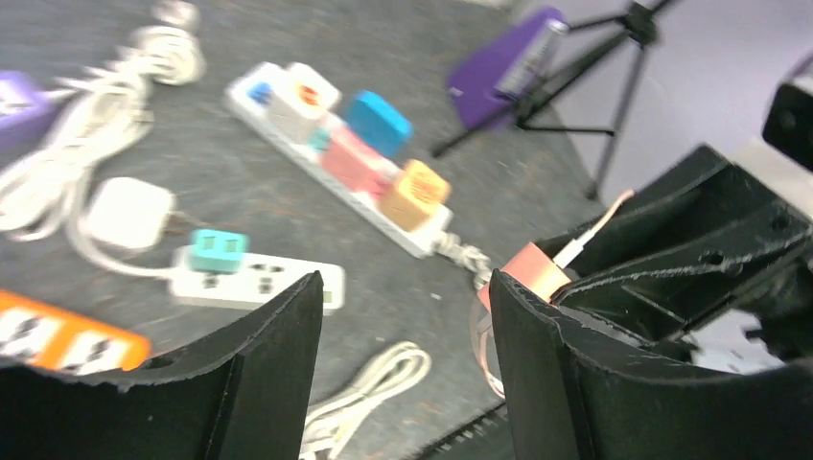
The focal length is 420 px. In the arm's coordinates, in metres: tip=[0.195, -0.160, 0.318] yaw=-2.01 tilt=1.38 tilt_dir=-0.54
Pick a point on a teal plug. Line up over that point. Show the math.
Teal plug: at (217, 251)
Where the gripper would land: (256, 383)
Gap right in the picture ≈ -0.061 m
Gap up in the picture ≈ 0.094 m
Picture right, in the arm's axes = (cos(yaw), sin(yaw)) = (cos(-2.01), sin(-2.01)) = (-0.425, -0.905)
Picture up, in the arm's axes = (-sin(yaw), cos(yaw)) = (0.905, -0.425)
Move = gap right × picture right + gap up × picture up = -0.061 × (-0.425, -0.905) + 0.094 × (0.905, -0.425) = (0.111, 0.015) m
Goal = tip + move = (0.195, -0.160) + (0.111, 0.015) = (0.306, -0.145) m
Distance to move = √(0.111² + 0.015²) = 0.112 m
Lined up to begin with (within 0.02 m)? 0.112 ≥ 0.02, so no
